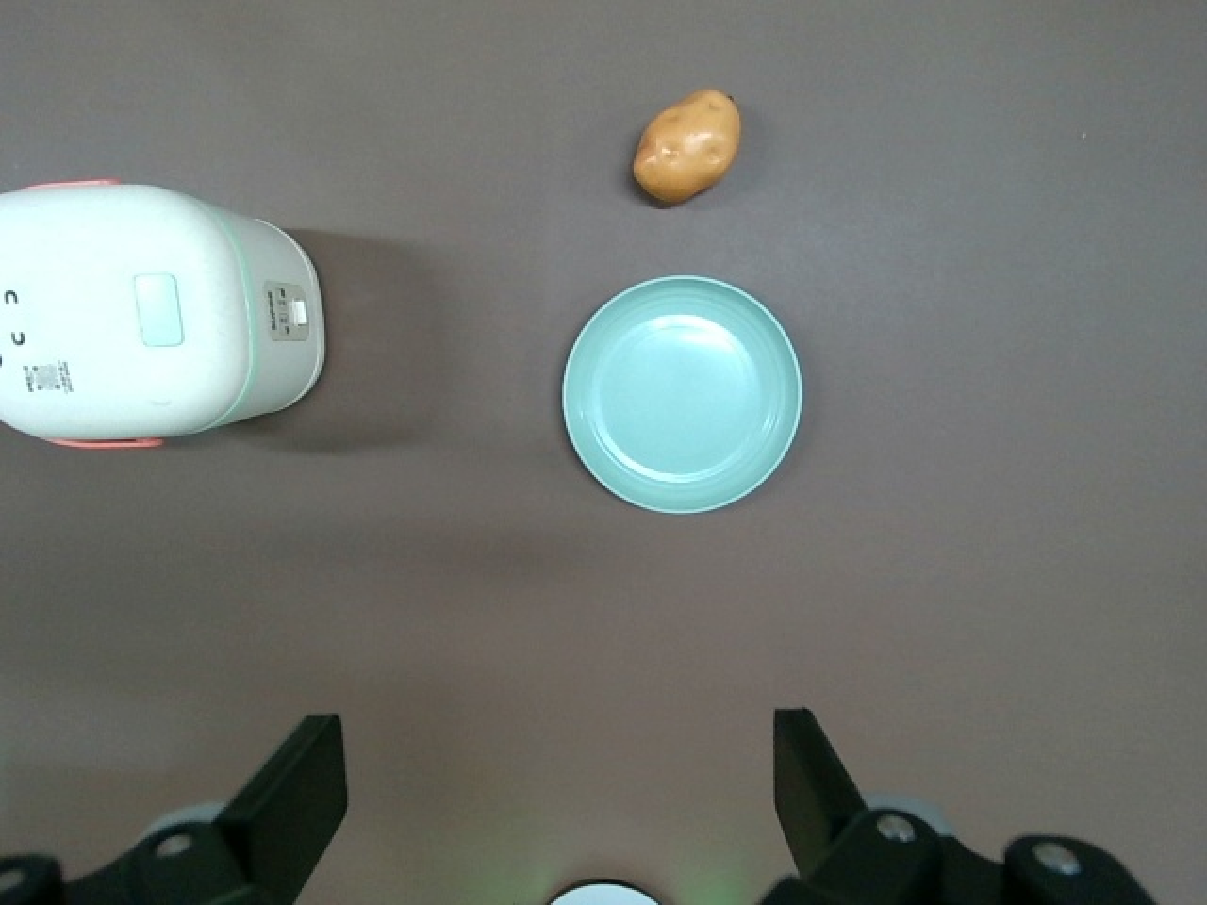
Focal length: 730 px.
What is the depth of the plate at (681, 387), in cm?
60.2
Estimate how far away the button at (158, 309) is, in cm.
44.6
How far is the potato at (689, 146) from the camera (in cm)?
54.4
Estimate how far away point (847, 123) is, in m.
0.586
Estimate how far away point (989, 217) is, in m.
0.593
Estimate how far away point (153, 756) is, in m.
0.702
